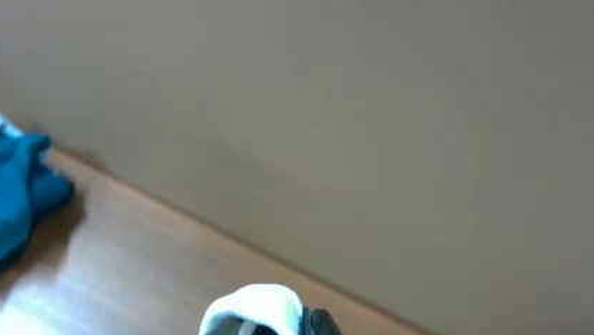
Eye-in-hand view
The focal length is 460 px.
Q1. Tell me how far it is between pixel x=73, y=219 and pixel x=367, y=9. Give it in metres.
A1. 0.569 m

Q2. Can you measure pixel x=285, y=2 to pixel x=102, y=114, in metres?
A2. 0.385 m

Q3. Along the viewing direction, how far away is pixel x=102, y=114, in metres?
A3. 0.665 m

